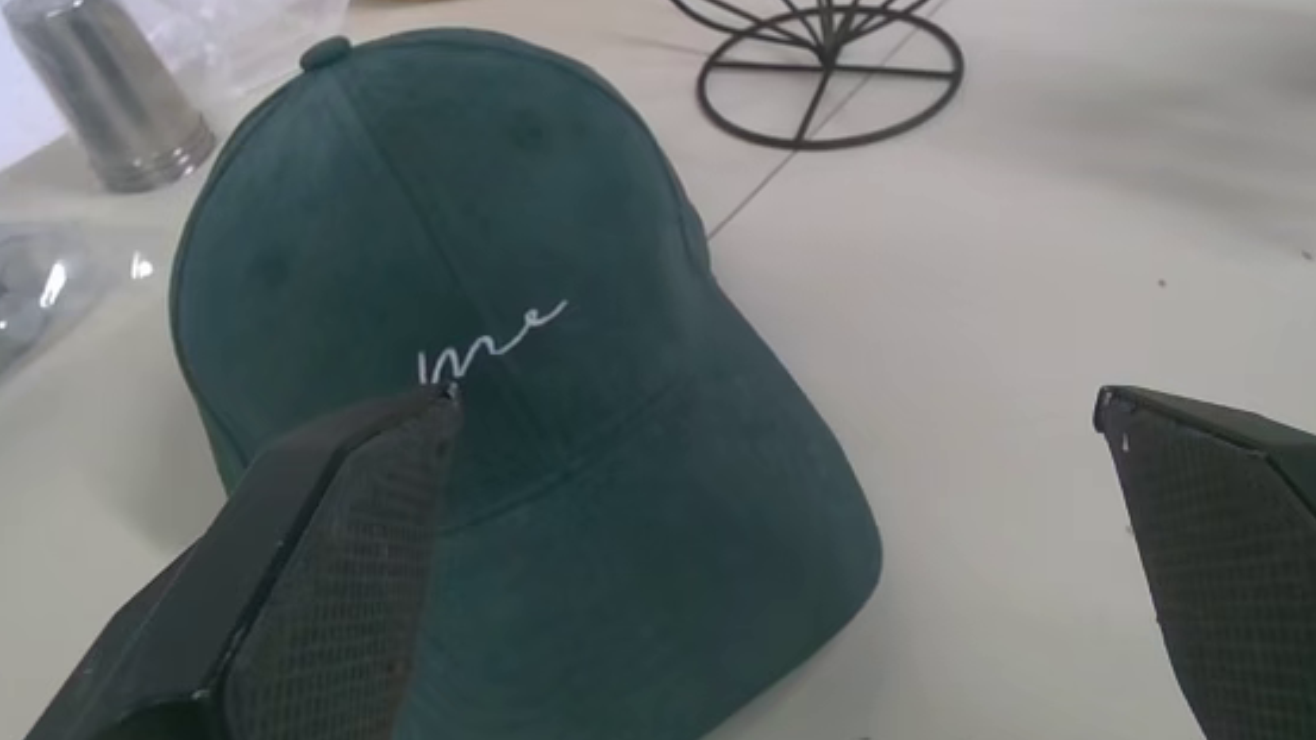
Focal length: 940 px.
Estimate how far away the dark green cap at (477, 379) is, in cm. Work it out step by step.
Physical size ~ 17.9 cm
Endpoints: (296, 79), (694, 739)
Apparent size = sqrt((694 - 296)**2 + (739 - 79)**2) = 771 px
Depth = focal length * physical size / apparent size = 940 * 17.9 / 771 = 21.8 cm
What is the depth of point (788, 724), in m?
0.206
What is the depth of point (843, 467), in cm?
24.3
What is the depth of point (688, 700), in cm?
20.9
